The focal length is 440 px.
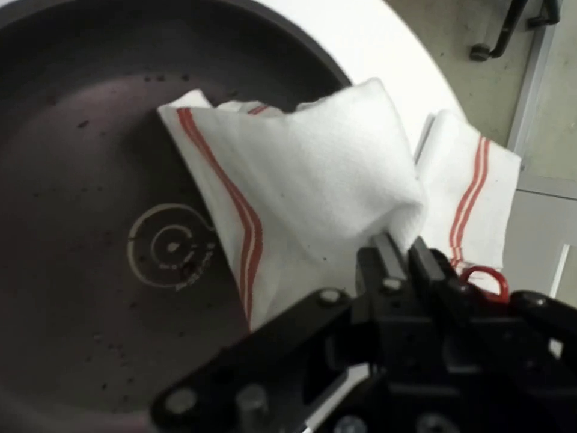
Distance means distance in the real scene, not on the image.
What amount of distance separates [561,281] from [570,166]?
1.928 feet

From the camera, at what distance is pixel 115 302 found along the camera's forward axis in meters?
0.288

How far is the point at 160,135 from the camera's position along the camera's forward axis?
0.280 meters

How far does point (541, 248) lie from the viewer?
1.641 meters

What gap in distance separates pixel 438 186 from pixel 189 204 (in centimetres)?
25.0

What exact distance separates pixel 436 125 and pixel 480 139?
0.199ft

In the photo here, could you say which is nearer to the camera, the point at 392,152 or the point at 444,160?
the point at 392,152

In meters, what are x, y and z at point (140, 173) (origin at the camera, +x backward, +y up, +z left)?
(-0.279, 0.027, 0.091)

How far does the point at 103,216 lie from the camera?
273mm

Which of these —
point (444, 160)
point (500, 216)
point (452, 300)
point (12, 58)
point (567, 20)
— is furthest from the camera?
point (567, 20)

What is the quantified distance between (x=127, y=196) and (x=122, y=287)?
5.9 cm

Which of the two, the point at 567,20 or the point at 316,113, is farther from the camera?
the point at 567,20

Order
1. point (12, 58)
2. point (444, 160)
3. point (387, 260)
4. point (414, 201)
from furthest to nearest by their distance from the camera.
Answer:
point (444, 160), point (12, 58), point (414, 201), point (387, 260)

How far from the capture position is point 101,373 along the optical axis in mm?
291

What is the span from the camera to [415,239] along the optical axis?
16.6cm

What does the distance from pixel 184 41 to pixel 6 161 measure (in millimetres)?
114

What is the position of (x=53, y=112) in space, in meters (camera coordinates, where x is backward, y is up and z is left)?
(-0.247, 0.056, 0.127)

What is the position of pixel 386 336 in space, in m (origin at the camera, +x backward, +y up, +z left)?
(-0.098, -0.027, -0.022)

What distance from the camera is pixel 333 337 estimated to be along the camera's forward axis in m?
0.113

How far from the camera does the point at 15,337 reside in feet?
0.857

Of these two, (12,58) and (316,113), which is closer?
(316,113)

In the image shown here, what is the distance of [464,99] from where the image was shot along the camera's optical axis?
1575 mm

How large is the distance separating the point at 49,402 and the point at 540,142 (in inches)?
84.32
